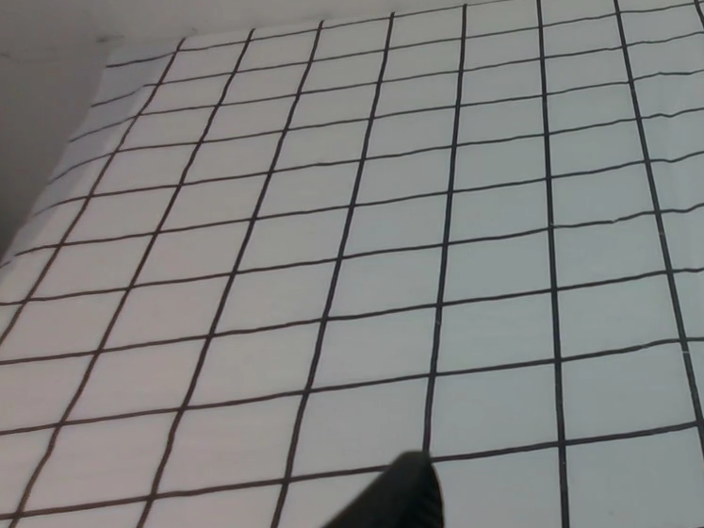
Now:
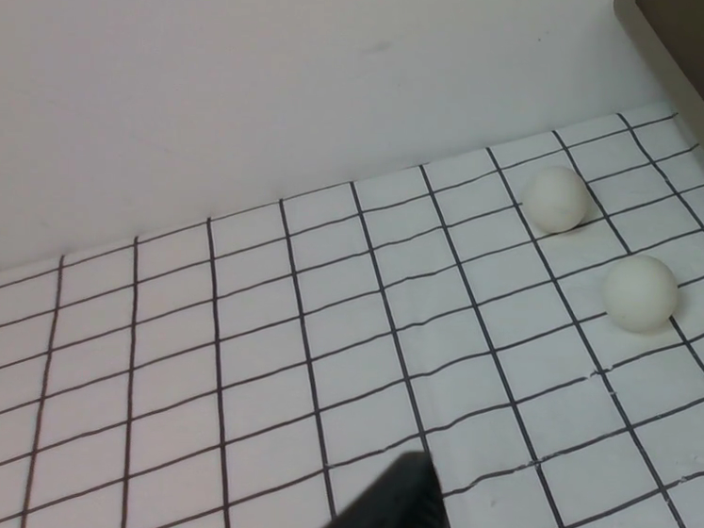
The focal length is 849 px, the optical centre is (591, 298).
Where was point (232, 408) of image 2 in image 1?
[462, 163]
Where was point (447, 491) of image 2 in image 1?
[676, 269]
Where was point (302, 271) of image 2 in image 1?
[550, 56]
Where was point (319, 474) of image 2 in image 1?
[541, 232]
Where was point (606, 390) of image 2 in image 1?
out of view
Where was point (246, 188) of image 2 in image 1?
out of view
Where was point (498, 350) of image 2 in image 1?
out of view
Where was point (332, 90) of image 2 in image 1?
out of view
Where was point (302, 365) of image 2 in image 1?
[539, 139]
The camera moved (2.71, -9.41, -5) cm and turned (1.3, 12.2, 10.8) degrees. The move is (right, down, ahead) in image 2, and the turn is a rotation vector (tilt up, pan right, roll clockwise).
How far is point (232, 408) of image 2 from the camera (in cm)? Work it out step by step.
In image 1: (462, 163)
Lens distortion: small
Corrected for the turn = (462, 163) rotated by (-1.3, -12.2, -10.8) degrees = (246, 221)
Disparity in y = 221 - 408 = -187 px
Pixels from centre = 221 - 298 = -77 px
Depth = (focal length × move down - pixels from centre × move ahead) / disparity = (849 × (-9.41) - (-77) × (-5)) / (-187) = (-7989.09 - 385) / (-187) = -8374.09 / (-187) = 44.8 cm
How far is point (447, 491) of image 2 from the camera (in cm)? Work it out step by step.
In image 1: (676, 269)
Lens distortion: small
Corrected for the turn = (676, 269) rotated by (-1.3, -12.2, -10.8) degrees = (490, 290)
Disparity in y = 290 - 491 = -201 px
Pixels from centre = 290 - 298 = -8 px
Depth = (focal length × move down - pixels from centre × move ahead) / disparity = (849 × (-9.41) - (-8) × (-5)) / (-201) = (-7989.09 - 40) / (-201) = -8029.09 / (-201) = 39.9 cm
